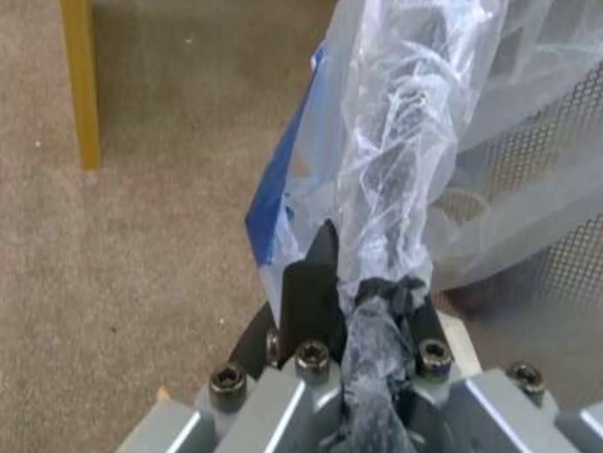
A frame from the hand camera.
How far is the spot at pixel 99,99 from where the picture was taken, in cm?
~68.9 cm

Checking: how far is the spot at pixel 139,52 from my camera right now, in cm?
~78.5 cm

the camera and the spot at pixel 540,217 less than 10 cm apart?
no

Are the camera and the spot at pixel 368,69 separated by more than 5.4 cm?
yes

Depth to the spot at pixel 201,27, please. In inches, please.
~34.9 in

